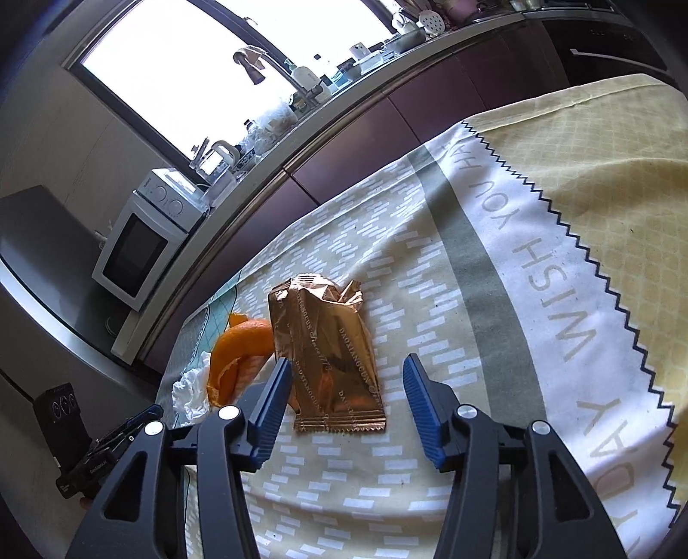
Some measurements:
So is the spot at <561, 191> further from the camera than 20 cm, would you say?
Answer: Nope
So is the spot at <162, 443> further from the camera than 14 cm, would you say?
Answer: Nope
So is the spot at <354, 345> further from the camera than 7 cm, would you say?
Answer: Yep
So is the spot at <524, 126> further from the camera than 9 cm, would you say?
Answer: Yep
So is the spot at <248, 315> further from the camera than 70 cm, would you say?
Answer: Nope
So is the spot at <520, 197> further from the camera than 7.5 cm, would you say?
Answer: Yep
